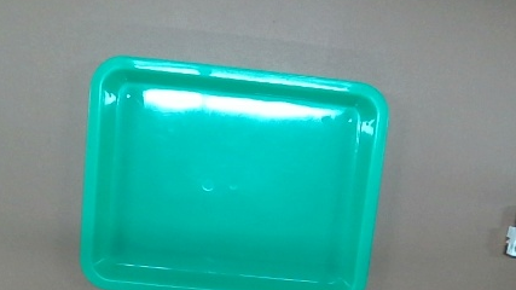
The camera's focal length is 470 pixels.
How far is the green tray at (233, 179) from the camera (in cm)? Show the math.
True span ≈ 33.1 cm
Edges: (85, 170), (377, 199)
Apparent span = √((377 - 85)² + (199 - 170)²) = 293 px
Distance from the camera = focal length · true span / apparent span = 470 · 33.1 / 293 = 53.1 cm
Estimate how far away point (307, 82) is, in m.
0.521
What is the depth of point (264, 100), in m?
0.545
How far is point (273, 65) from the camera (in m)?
0.541
